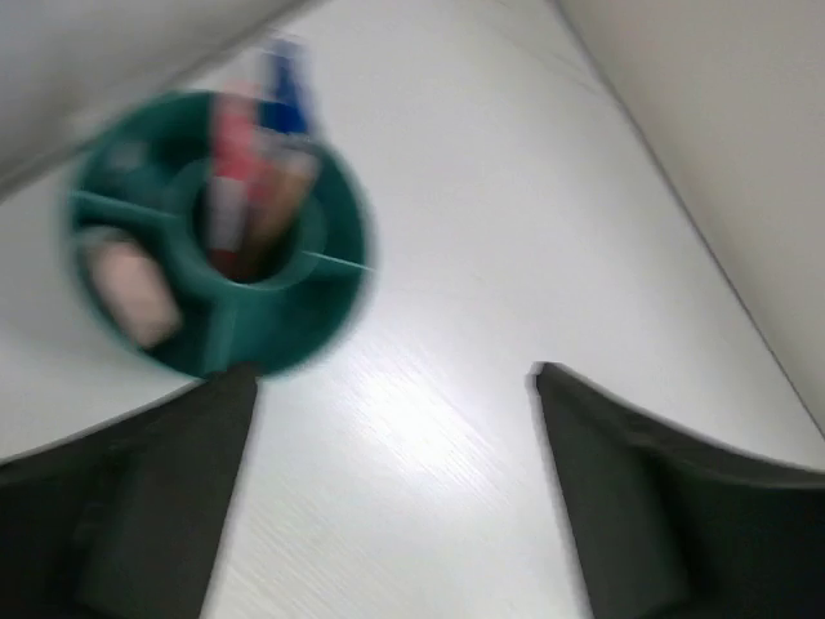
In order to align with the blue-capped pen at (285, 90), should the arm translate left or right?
Left
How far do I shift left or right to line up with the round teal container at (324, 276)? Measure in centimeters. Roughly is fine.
5 cm left
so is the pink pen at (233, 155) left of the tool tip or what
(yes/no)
Yes
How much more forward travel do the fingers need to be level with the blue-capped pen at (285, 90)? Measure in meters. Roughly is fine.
Approximately 0.14 m
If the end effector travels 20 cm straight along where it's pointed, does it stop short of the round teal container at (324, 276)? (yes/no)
No
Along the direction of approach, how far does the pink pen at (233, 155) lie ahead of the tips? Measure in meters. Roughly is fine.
Approximately 0.11 m
